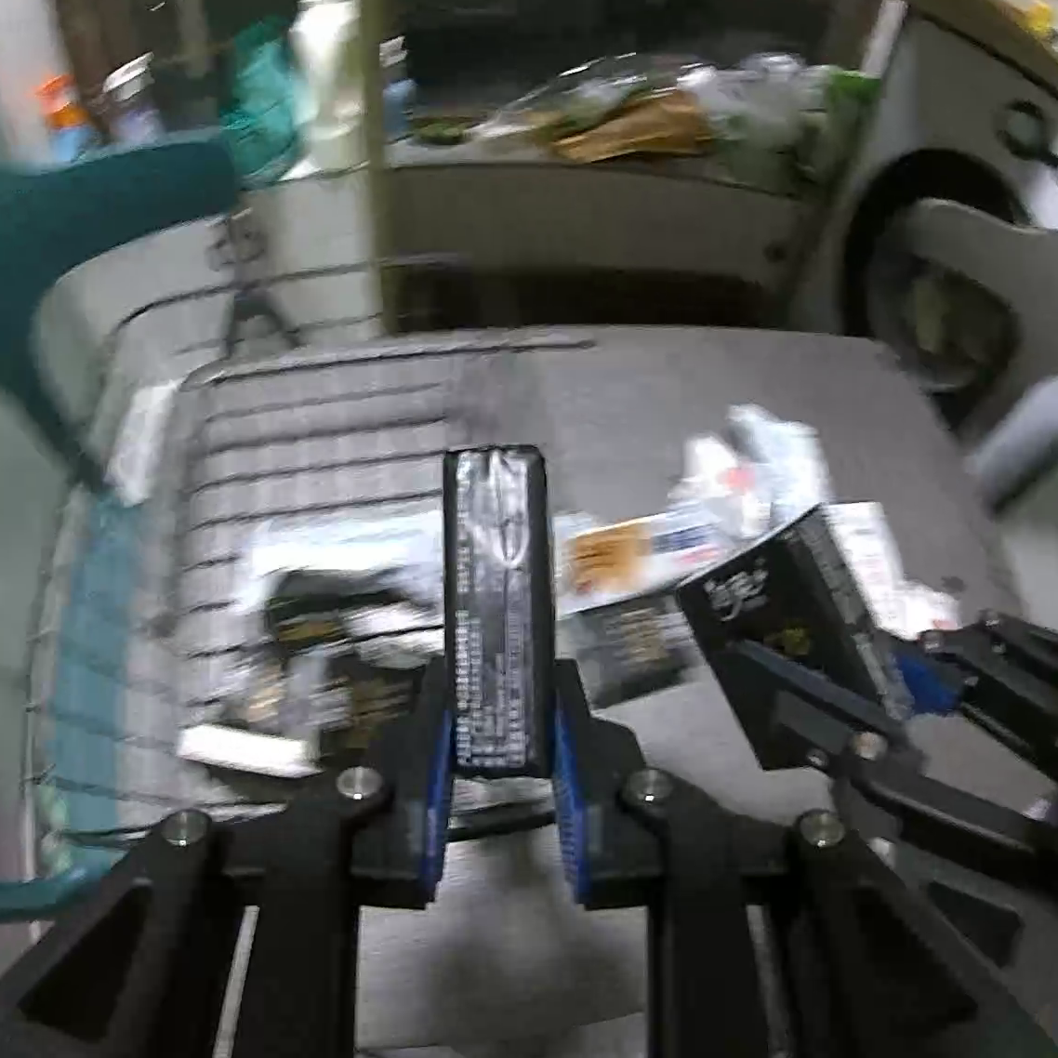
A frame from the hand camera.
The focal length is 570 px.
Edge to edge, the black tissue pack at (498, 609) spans 2.3cm.
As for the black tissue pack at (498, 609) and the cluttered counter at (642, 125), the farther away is the cluttered counter.
